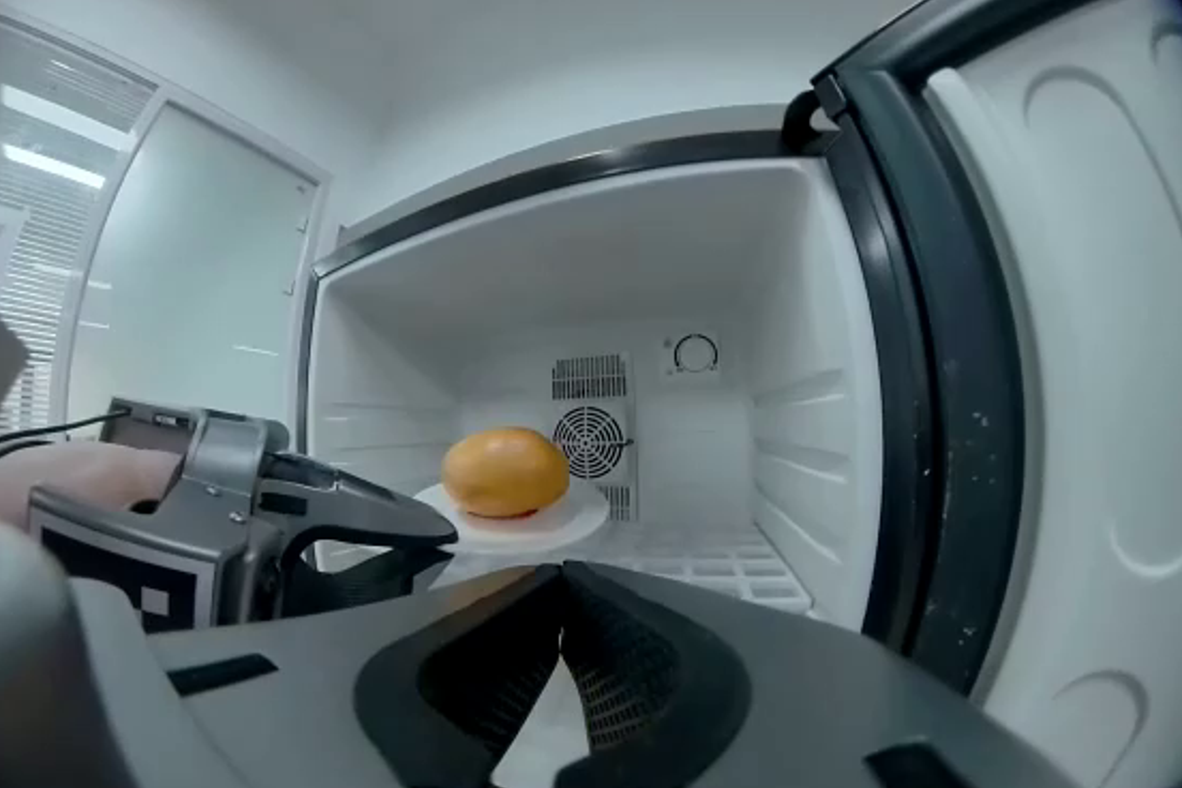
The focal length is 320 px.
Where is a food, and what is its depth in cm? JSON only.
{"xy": [499, 472], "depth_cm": 20.1}
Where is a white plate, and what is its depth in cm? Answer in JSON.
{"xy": [581, 510], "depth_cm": 23.3}
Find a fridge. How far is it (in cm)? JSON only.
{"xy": [842, 373], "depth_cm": 12.6}
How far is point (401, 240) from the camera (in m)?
0.204
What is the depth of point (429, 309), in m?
0.302
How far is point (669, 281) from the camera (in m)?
0.259
